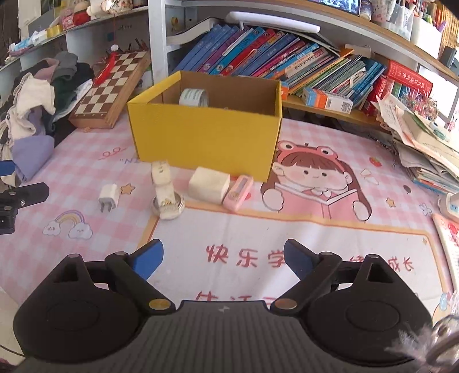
To shift a zoomed-in viewing window from the white block near [208, 185] over to the white charger plug near [108, 196], would the window move right or left? Format: JSON
Answer:
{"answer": "left"}
For a person facing the camera, which one is on their right, the tape roll near [194, 97] or the white charger plug near [108, 196]? Format: JSON
Answer:
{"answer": "the white charger plug"}
